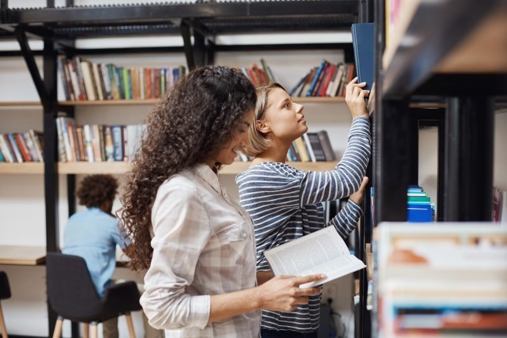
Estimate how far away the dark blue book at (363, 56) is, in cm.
146.0
